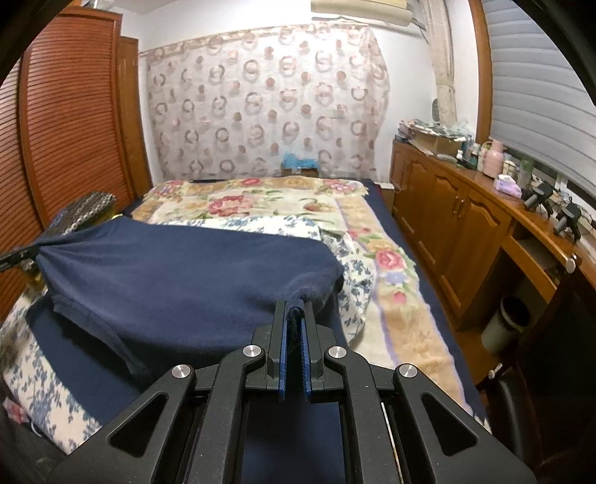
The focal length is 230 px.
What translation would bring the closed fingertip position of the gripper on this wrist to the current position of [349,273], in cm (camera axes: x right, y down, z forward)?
(16.9, 4.1, 51.8)

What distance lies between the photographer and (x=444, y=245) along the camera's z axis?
1172 mm

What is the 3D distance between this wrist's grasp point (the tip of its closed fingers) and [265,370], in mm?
61

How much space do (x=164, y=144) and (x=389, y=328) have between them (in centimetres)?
242.0

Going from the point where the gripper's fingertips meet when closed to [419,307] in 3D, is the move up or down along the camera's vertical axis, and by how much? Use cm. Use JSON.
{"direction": "down", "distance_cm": 13.8}

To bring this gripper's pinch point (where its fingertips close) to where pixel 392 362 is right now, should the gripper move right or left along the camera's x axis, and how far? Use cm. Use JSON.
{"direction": "right", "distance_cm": 22.7}

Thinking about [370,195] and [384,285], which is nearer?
[384,285]

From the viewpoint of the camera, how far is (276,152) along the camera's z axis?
1.986 meters

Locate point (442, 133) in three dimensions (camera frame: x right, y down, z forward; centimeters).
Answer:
(100.6, -75.3, 114.3)

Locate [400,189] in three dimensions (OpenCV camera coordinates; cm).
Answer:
(96.5, -51.0, 182.7)

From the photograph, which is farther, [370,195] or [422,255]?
[422,255]

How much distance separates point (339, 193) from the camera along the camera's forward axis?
1.282 meters

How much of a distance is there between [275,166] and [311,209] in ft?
3.710

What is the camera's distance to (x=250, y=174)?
210.4cm

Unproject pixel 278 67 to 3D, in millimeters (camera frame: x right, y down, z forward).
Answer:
(-109, -1551, 1542)

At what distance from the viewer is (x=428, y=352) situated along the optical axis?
44.2 cm

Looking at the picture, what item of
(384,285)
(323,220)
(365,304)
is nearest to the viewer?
(365,304)

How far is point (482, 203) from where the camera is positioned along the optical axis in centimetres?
80.3

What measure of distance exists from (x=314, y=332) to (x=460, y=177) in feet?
4.361

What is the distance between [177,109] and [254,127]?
812 millimetres

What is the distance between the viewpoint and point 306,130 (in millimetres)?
1865

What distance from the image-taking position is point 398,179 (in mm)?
1862

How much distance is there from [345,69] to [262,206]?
4.903 ft

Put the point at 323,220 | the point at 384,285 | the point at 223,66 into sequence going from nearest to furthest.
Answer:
the point at 384,285 → the point at 323,220 → the point at 223,66

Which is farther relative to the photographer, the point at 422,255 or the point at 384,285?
the point at 422,255

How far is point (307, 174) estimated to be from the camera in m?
1.824

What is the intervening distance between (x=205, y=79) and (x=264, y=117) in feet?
2.289
